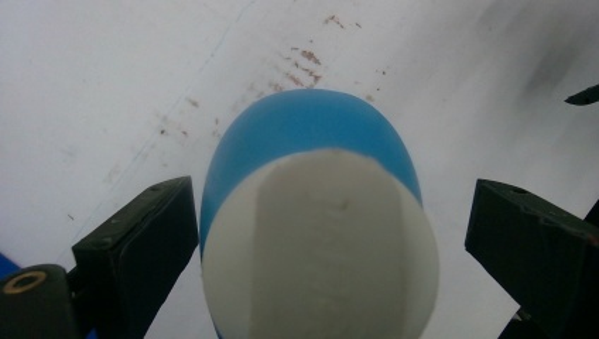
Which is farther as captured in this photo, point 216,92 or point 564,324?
point 216,92

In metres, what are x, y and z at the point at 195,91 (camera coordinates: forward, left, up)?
(0.226, 0.076, 0.058)

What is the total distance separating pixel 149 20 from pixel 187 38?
33 millimetres

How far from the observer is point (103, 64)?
0.747ft

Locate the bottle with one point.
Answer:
(311, 127)

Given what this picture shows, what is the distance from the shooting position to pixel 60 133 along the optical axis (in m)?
0.23

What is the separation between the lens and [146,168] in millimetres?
225

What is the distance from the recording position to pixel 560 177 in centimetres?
22.6

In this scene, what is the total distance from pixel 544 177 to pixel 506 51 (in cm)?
9.8

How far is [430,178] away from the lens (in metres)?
0.23

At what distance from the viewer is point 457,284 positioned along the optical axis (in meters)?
0.22

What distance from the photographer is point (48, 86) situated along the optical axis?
0.747 ft

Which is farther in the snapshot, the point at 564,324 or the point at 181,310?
the point at 181,310

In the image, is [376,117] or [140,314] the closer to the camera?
[140,314]

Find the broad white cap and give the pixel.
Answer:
(325, 247)

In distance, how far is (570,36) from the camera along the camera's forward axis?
0.23m

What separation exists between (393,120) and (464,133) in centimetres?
5.4

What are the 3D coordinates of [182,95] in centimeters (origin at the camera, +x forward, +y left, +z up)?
(22.6, 8.6, 5.5)
